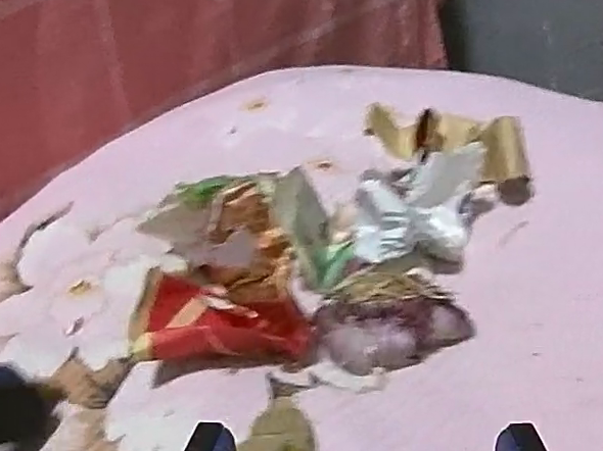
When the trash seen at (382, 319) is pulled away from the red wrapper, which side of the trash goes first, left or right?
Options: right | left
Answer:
right
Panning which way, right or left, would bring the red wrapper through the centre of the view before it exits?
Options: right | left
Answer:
left
